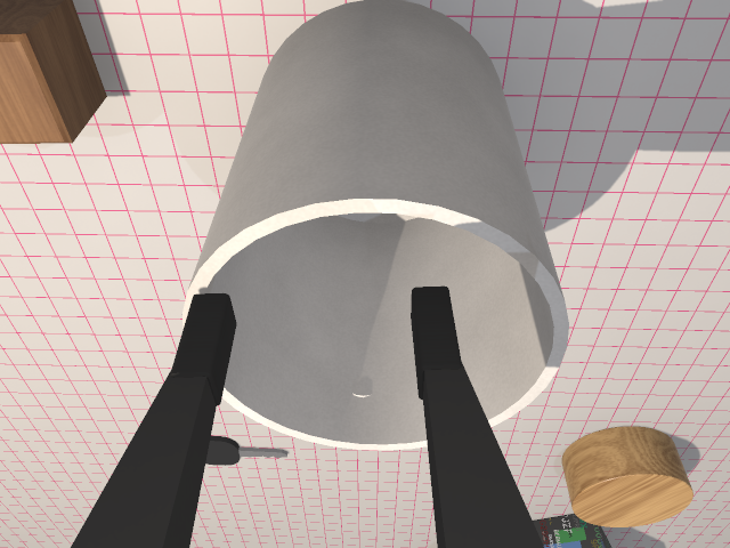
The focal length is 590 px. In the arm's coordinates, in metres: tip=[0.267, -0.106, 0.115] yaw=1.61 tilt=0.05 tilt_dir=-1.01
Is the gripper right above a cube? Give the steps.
Cube: pixel (45, 73)
Where the gripper would land: (347, 91)
Gap right in the image ≈ -0.078 m
Gap up in the image ≈ 0.019 m
Image right, in the arm's axes = (cos(yaw), sin(yaw)) = (cos(1.61), sin(1.61)) = (-0.039, 0.999)
Image up, in the arm's axes = (-sin(yaw), cos(yaw)) = (-0.999, -0.039)
Move = gap right * image right + gap up * image up = -0.078 * (-0.039, 0.999) + 0.019 * (-0.999, -0.039) = (-0.016, -0.079) m
Target = tip + move = (0.267, -0.106) + (-0.016, -0.079) = (0.251, -0.185) m
Length of the move = sqrt((-0.016)^2 + (-0.079)^2) = 0.081 m
Lined up (within 0.02 m)? 0.081 >= 0.02, so no
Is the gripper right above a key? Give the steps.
Key: pixel (233, 452)
Where the gripper would land: (347, 91)
Gap right in the image ≈ -0.078 m
Gap up in the image ≈ -0.222 m
Image right, in the arm's axes = (cos(yaw), sin(yaw)) = (cos(1.61), sin(1.61)) = (-0.039, 0.999)
Image up, in the arm's axes = (-sin(yaw), cos(yaw)) = (-0.999, -0.039)
Move = gap right * image right + gap up * image up = -0.078 * (-0.039, 0.999) + (-0.222) * (-0.999, -0.039) = (0.225, -0.069) m
Target = tip + move = (0.267, -0.106) + (0.225, -0.069) = (0.492, -0.175) m
Length of the move = sqrt(0.225^2 + (-0.069)^2) = 0.235 m
Lined up (within 0.02 m)? 0.235 >= 0.02, so no
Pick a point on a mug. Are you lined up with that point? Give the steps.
Mug: pixel (351, 277)
Where the gripper would land: (347, 91)
Gap right in the image ≈ 0.001 m
Gap up in the image ≈ -0.051 m
Image right, in the arm's axes = (cos(yaw), sin(yaw)) = (cos(1.61), sin(1.61)) = (-0.039, 0.999)
Image up, in the arm's axes = (-sin(yaw), cos(yaw)) = (-0.999, -0.039)
Move = gap right * image right + gap up * image up = 0.001 * (-0.039, 0.999) + (-0.051) * (-0.999, -0.039) = (0.051, 0.003) m
Target = tip + move = (0.267, -0.106) + (0.051, 0.003) = (0.318, -0.103) m
Length of the move = sqrt(0.051^2 + 0.003^2) = 0.051 m
Lined up (within 0.02 m)? 0.051 >= 0.02, so no
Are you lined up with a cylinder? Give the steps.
Cylinder: pixel (625, 477)
Where the gripper would land: (347, 91)
Gap right in the image ≈ 0.131 m
Gap up in the image ≈ -0.197 m
Image right, in the arm's axes = (cos(yaw), sin(yaw)) = (cos(1.61), sin(1.61)) = (-0.039, 0.999)
Image up, in the arm's axes = (-sin(yaw), cos(yaw)) = (-0.999, -0.039)
Move = gap right * image right + gap up * image up = 0.131 * (-0.039, 0.999) + (-0.197) * (-0.999, -0.039) = (0.192, 0.139) m
Target = tip + move = (0.267, -0.106) + (0.192, 0.139) = (0.459, 0.033) m
Length of the move = sqrt(0.192^2 + 0.139^2) = 0.237 m
Lined up (within 0.02 m)? 0.237 >= 0.02, so no
